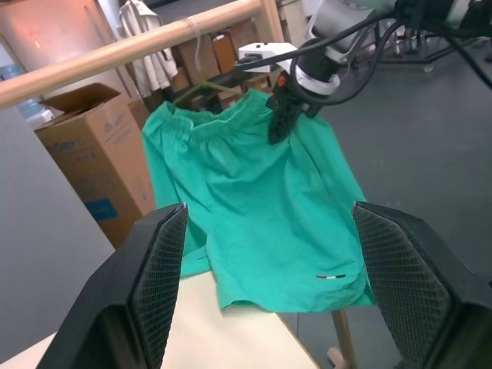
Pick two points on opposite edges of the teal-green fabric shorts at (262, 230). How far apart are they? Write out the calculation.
True size ≈ 28.3 cm
Edges: (243, 98), (274, 311)
Size in pixels = √((274 - 243)² + (311 - 98)²) = 215 px
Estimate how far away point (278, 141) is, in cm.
42.1
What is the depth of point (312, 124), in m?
0.40
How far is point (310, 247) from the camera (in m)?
0.43
